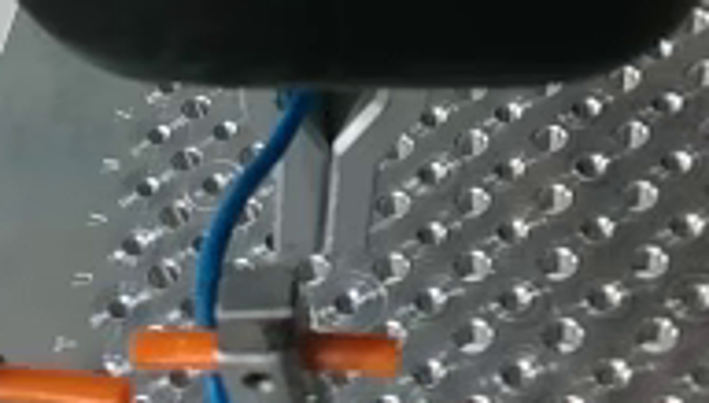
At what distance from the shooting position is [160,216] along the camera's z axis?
0.308m

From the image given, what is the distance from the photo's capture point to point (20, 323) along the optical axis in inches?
11.49

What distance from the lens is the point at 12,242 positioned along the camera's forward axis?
0.310 meters

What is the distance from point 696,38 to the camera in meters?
0.318

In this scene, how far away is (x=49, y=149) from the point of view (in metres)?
0.330

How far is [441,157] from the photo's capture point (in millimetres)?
306

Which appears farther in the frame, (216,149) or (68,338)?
(216,149)

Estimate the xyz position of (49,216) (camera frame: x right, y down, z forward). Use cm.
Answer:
(-8.7, 0.4, 31.4)

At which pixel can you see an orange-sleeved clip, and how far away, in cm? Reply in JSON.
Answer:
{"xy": [267, 349], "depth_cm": 7.9}

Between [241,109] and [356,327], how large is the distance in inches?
3.36

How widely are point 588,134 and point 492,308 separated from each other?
0.059 meters

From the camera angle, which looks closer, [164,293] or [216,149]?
[164,293]

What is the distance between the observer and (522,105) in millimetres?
313

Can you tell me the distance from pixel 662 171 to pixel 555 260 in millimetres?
37

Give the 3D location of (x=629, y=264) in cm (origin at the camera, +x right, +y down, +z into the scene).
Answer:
(6.5, 1.5, 27.7)

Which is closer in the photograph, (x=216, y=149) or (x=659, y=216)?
(x=659, y=216)

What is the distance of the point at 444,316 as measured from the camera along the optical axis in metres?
0.275

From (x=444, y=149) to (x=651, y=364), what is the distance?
0.261 feet
